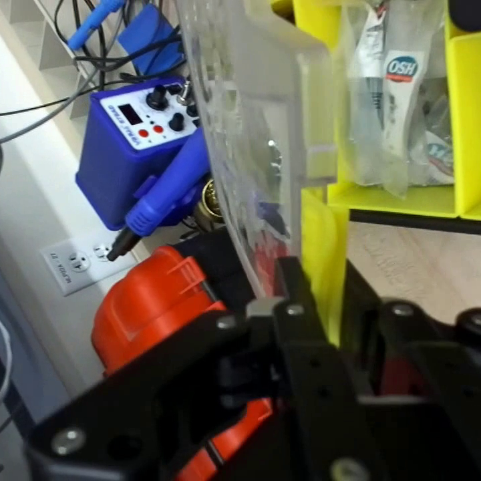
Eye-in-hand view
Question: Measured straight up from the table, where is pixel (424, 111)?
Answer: It's 10.0 centimeters up.

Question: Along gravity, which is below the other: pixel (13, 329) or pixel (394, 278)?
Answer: It's pixel (394, 278).

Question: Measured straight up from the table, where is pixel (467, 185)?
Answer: It's 9.9 centimeters up.

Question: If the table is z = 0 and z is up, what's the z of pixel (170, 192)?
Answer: Its height is 11.9 centimeters.

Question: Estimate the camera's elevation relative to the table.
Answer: It's 39.2 centimeters up.

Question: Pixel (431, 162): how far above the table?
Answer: Its height is 10.4 centimeters.

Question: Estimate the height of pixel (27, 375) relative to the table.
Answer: Its height is 32.3 centimeters.

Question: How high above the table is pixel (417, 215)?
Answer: It's 11.4 centimeters up.

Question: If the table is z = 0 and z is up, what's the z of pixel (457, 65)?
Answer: It's 10.1 centimeters up.

